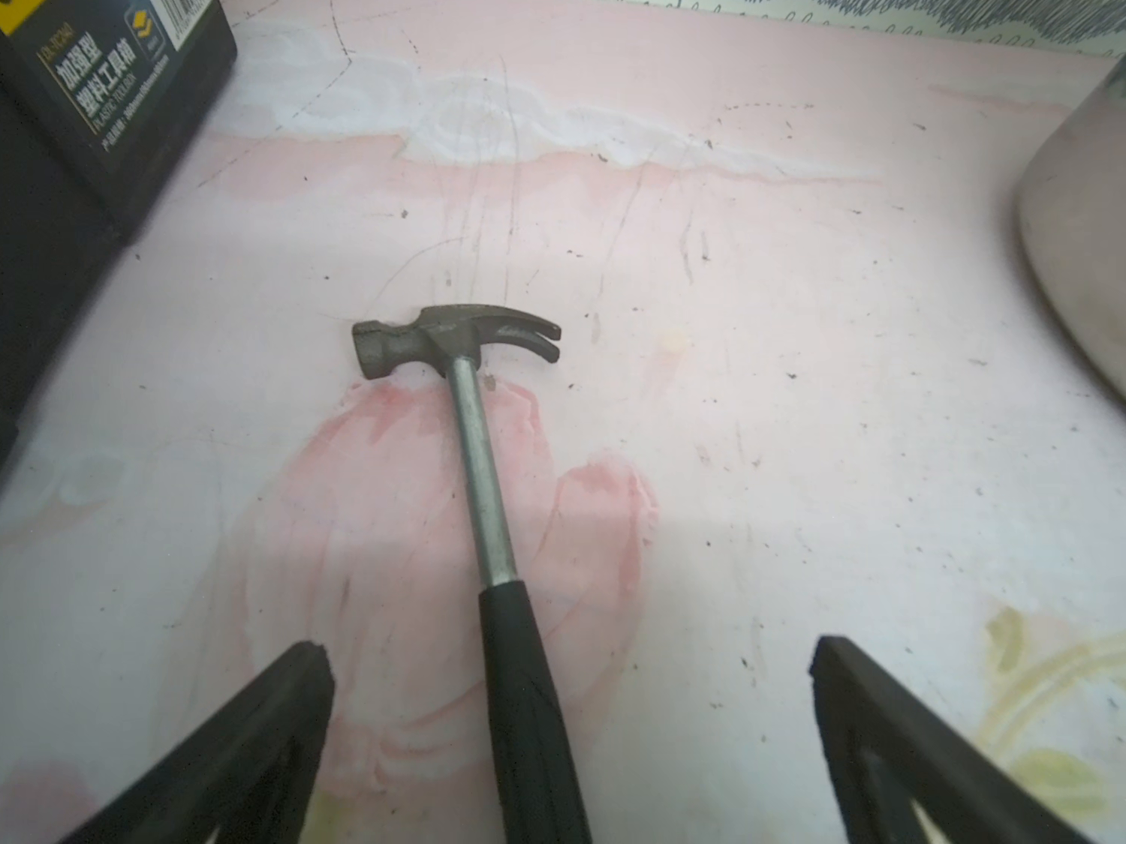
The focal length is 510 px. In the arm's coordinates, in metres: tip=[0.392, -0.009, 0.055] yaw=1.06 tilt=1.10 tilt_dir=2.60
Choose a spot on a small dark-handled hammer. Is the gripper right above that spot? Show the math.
Small dark-handled hammer: at (542, 804)
Going straight down, the gripper lands at: (563, 689)
Error right in the picture ~ -0.004 m
Error up in the picture ~ -0.021 m
Picture right, in the arm's axes = (cos(yaw), sin(yaw)) = (cos(1.06), sin(1.06)) = (0.489, 0.872)
Picture up, in the arm's axes = (-sin(yaw), cos(yaw)) = (-0.872, 0.489)
Move = error right * picture right + error up * picture up = -0.004 * (0.489, 0.872) + (-0.021) * (-0.872, 0.489) = (0.016, -0.014) m
Goal = tip + move = (0.392, -0.009) + (0.016, -0.014) = (0.408, -0.023) m
Distance to move = sqrt(0.016**2 + (-0.014)**2) = 0.021 m
Lined up (within 0.02 m)? 0.021 >= 0.02, so no
